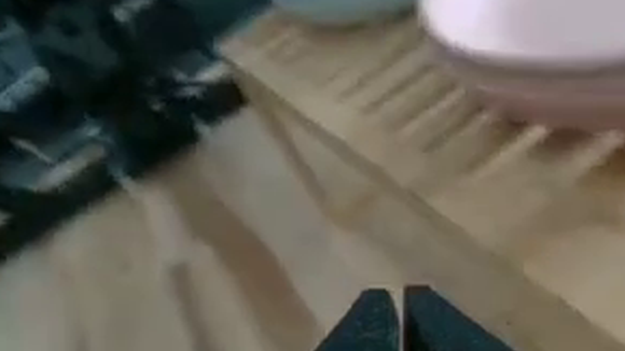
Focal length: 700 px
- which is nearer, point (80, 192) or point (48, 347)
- point (48, 347)
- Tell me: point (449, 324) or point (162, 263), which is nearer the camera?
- point (449, 324)
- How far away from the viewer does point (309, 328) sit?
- 19.3 in
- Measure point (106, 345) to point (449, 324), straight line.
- 21.6 in
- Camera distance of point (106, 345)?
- 23.2 in
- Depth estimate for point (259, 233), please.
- 24.4 in
